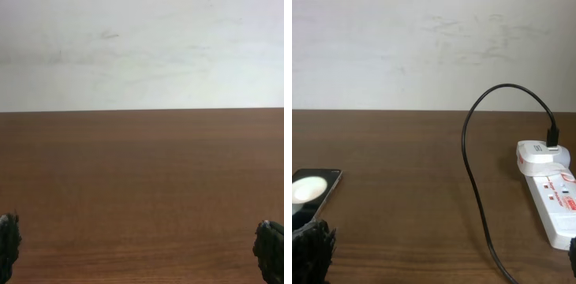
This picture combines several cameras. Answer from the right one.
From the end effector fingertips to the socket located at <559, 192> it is 27.7 cm.
